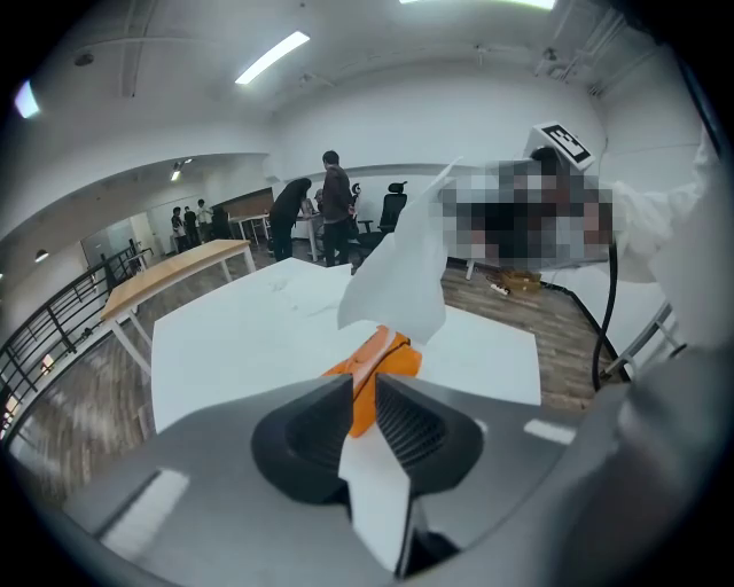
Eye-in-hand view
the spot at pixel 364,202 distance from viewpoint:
2.57 metres.
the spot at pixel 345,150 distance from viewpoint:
2.17 metres.
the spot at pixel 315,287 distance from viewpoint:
0.48 metres.
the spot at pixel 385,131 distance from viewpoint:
1.82 metres.
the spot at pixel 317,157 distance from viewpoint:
2.39 metres.
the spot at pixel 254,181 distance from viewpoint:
3.15 metres.
